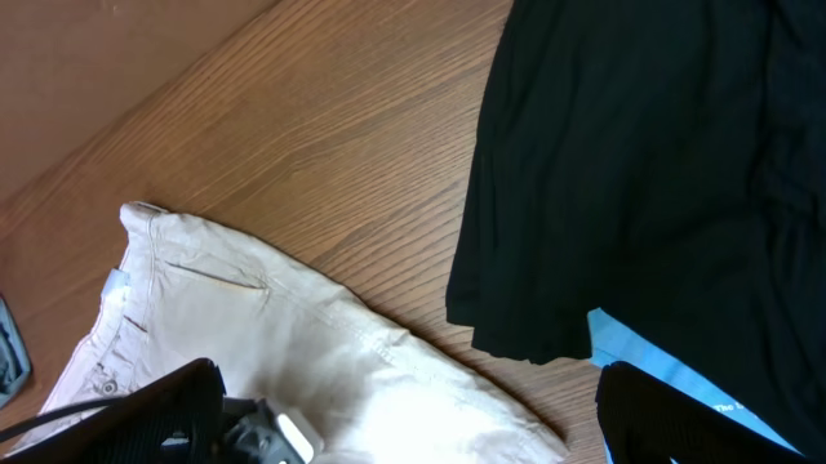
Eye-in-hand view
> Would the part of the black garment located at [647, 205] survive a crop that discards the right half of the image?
no
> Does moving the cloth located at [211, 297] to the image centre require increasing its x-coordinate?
yes
